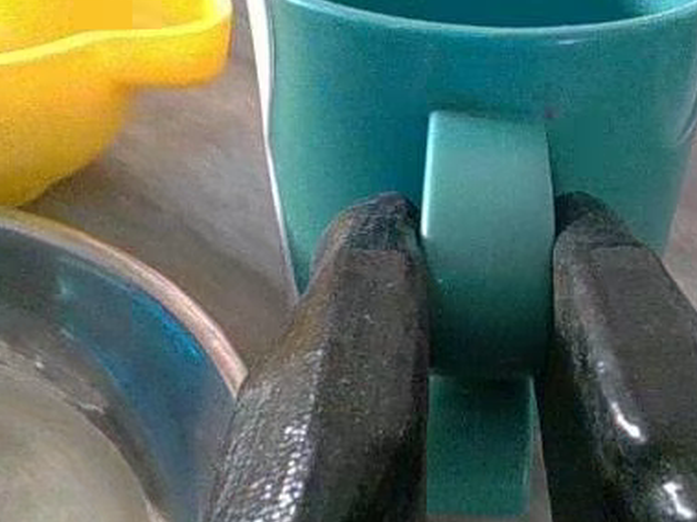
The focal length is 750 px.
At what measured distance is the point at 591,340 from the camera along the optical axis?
0.064m

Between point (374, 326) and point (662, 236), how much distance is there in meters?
0.086

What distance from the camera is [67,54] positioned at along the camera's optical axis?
167 mm

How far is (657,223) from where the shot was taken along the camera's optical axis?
12.5 centimetres

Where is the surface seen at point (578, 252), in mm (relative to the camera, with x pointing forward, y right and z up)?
(75, 24, 1)

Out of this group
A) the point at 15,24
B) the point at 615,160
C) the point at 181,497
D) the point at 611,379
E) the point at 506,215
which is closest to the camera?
the point at 611,379

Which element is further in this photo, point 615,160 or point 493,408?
point 615,160

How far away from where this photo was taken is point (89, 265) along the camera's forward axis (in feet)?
0.495

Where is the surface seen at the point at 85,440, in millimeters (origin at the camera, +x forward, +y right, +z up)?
(144, -47, -32)

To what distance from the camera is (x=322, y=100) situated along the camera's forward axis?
0.353 feet

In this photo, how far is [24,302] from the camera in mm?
154

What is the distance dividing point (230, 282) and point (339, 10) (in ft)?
0.368

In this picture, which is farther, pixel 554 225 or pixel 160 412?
pixel 160 412

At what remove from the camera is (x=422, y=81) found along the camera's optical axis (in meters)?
0.095

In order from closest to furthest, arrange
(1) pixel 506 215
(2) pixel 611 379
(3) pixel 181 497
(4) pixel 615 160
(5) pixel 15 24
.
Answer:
(2) pixel 611 379
(1) pixel 506 215
(4) pixel 615 160
(3) pixel 181 497
(5) pixel 15 24

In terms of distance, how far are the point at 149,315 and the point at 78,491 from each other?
3.2 centimetres

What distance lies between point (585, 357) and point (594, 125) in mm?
47

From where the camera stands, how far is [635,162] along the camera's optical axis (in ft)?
0.360

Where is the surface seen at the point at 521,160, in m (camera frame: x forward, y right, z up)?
(0.087, 0.021, 0.012)

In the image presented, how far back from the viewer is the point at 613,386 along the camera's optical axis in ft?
0.196

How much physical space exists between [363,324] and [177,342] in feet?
0.274

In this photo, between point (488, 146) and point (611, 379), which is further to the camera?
point (488, 146)

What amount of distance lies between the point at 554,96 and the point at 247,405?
0.057 meters
